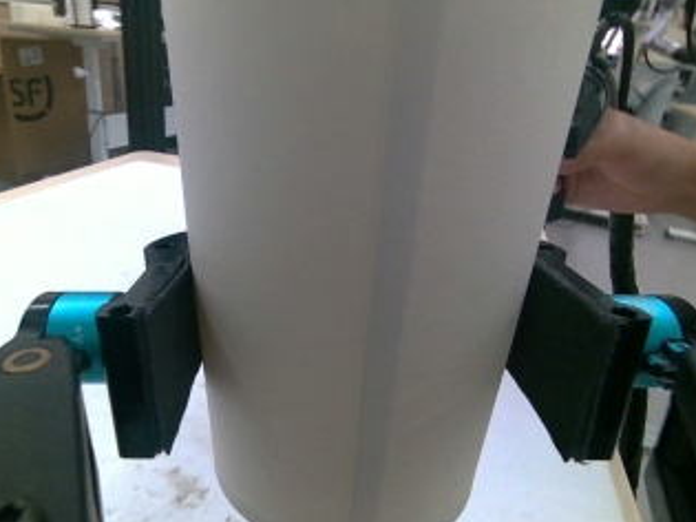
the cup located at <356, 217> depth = 6.3 cm
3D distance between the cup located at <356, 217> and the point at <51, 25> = 241.7 cm
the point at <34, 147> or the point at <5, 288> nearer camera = the point at <5, 288>
